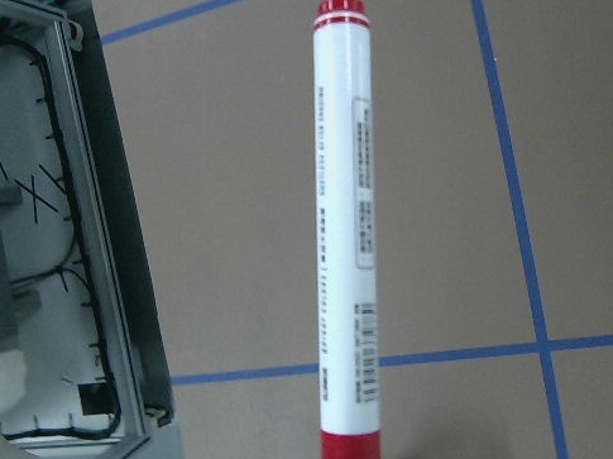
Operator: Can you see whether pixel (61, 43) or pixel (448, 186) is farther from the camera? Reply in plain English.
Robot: Comparing pixel (61, 43) with pixel (448, 186), the object at greater depth is pixel (61, 43).
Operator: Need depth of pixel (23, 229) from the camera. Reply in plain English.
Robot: Pixel (23, 229) is at a depth of 130.4 cm.
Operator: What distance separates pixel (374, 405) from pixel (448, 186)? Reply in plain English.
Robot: The real-world distance between pixel (374, 405) and pixel (448, 186) is approximately 42.2 cm.
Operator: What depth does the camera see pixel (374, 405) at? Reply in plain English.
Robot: The photo places pixel (374, 405) at a depth of 15.2 cm.
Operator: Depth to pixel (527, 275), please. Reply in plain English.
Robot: The depth of pixel (527, 275) is 54.1 cm.
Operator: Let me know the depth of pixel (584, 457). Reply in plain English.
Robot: Relative to the camera, pixel (584, 457) sits at a depth of 54.6 cm.
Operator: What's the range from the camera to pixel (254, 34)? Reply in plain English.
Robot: Pixel (254, 34) lies at roughly 57.4 cm from the camera.
